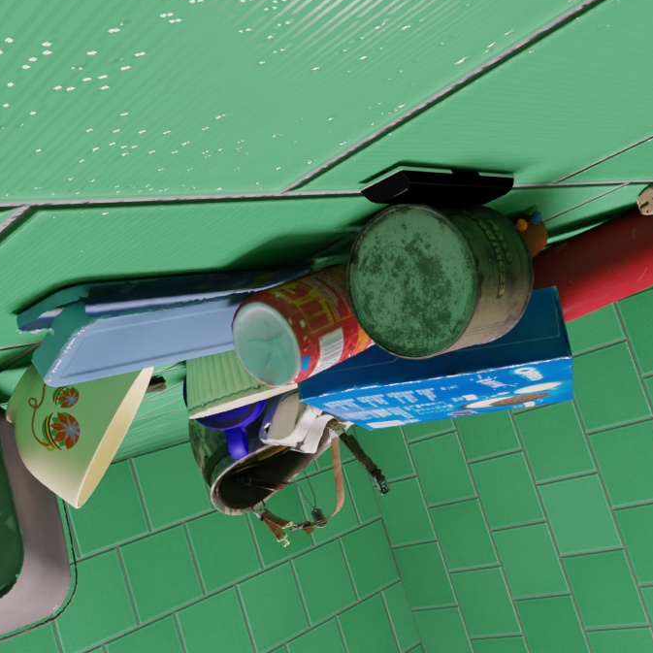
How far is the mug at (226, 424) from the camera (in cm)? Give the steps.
Opposite edges: (193, 422), (265, 401)
True span ≈ 8.0 cm
Span in the image = sqrt((265 - 193)^2 + (422 - 401)^2) = 75 px
Focal length ≈ 890 px
Depth = focal length * true span / span in the image = 890 * 8.0 / 75 = 94.9 cm
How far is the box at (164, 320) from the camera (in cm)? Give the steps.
Opposite edges: (18, 331), (313, 269)
True span ≈ 18.7 cm
Span in the image = sqrt((313 - 18)^2 + (331 - 269)^2) = 301 px
Depth = focal length * true span / span in the image = 890 * 18.7 / 301 = 55.3 cm
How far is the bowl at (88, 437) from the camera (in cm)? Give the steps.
Opposite edges: (5, 412), (137, 412)
True span ≈ 9.5 cm
Span in the image = 137 - 5 = 132 px
Depth = focal length * true span / span in the image = 890 * 9.5 / 132 = 64.1 cm
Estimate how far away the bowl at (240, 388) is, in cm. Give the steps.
Opposite edges: (187, 412), (296, 385)
True span ≈ 10.6 cm
Span in the image = sqrt((296 - 187)^2 + (412 - 385)^2) = 112 px
Depth = focal length * true span / span in the image = 890 * 10.6 / 112 = 84.2 cm
